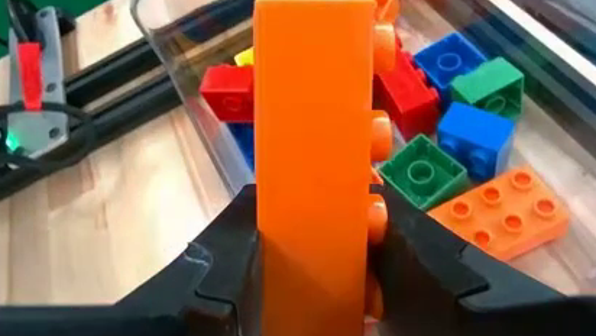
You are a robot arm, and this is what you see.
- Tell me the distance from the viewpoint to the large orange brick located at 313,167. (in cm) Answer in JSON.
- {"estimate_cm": 7.8}
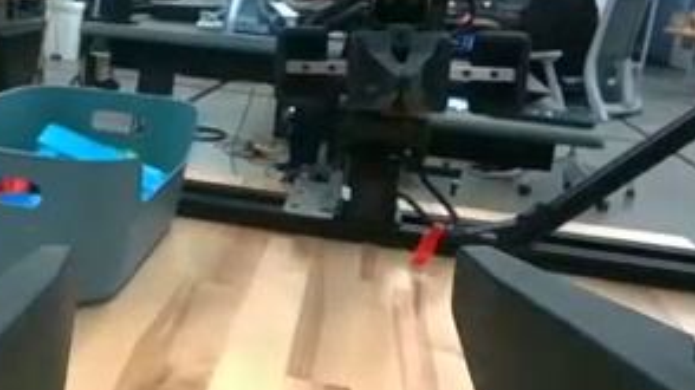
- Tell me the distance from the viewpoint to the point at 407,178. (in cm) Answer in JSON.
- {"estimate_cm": 83.8}
